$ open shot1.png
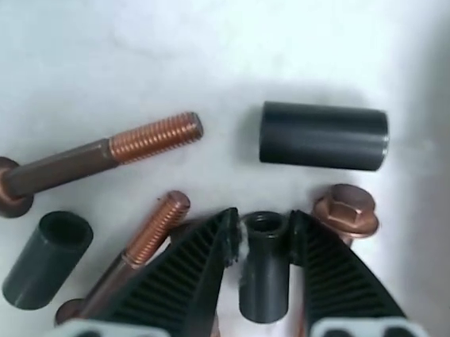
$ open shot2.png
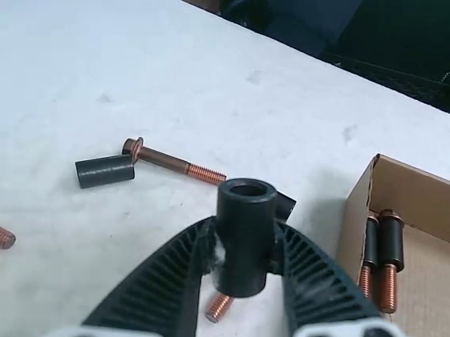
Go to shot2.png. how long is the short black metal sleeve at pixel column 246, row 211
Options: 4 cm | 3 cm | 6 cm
4 cm
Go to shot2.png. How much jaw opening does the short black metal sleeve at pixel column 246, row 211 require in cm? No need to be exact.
2 cm
